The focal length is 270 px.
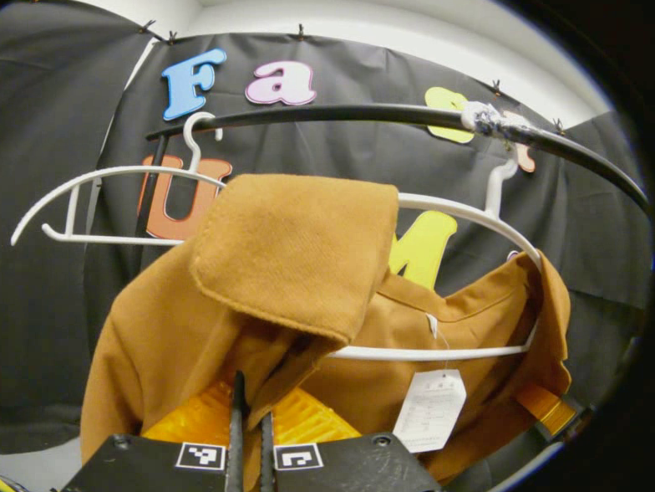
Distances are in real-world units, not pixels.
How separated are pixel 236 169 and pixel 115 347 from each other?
2.337 feet

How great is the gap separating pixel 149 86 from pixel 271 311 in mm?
1092

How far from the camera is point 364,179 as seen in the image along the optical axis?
0.729 meters

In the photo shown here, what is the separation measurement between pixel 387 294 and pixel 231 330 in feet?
0.315

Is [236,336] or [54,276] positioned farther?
[54,276]

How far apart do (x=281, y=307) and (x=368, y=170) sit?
2.339 feet

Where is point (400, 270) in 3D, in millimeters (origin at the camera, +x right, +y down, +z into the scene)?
(209, 75, 733)

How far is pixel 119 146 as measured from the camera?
64.8cm

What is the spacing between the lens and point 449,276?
2.455 feet

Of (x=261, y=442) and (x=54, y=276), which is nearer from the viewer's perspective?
(x=261, y=442)

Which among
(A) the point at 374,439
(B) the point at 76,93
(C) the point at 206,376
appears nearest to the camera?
(A) the point at 374,439

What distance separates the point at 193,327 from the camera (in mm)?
104

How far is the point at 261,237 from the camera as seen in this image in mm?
84

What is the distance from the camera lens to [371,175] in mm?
728

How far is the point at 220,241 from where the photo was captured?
0.080 metres

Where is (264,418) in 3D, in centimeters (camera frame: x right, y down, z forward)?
(-1.9, 7.5, 8.1)

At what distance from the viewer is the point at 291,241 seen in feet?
0.284

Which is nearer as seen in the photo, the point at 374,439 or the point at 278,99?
the point at 374,439

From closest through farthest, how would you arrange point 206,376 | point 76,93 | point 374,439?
point 374,439 → point 206,376 → point 76,93

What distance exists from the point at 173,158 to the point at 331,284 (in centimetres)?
83.0

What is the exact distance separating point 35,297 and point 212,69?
1062 mm

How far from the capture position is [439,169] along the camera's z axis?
716 mm

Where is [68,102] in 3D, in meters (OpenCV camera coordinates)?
(-0.755, -0.558, 0.415)
